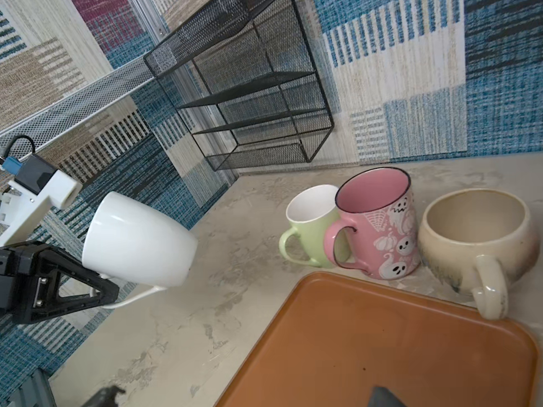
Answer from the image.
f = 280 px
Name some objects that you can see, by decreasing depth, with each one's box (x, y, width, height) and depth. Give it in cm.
light green mug: [279, 185, 72, 83], 44.9 cm
pink mug: [324, 167, 96, 113], 38.7 cm
beige mug: [418, 188, 122, 131], 31.5 cm

